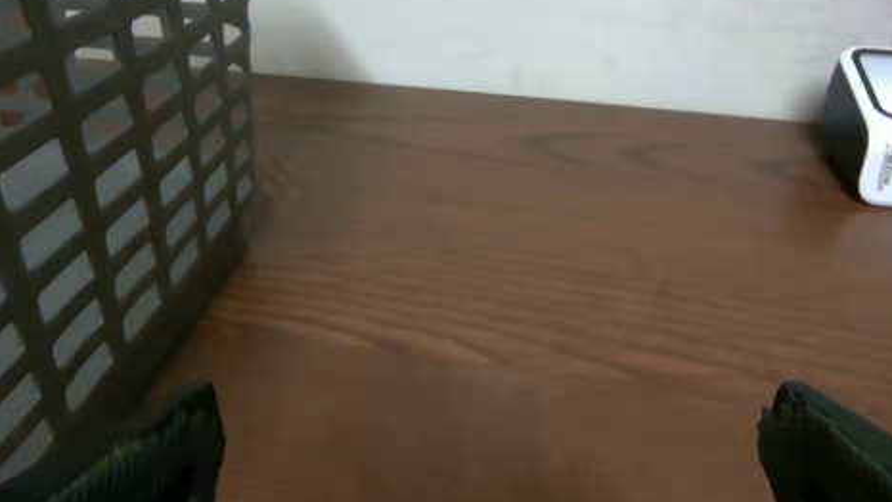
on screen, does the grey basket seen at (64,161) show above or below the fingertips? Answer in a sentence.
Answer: In the photo, the grey basket seen at (64,161) is above the fingertips.
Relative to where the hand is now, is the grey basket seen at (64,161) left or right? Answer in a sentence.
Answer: From the hand's current position, the grey basket seen at (64,161) is to the left.
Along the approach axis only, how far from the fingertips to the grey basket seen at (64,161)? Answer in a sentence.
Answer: The remaining forward travel before the fingers are even with the grey basket seen at (64,161) is 12.6 cm.
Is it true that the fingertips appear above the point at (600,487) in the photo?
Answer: Yes.
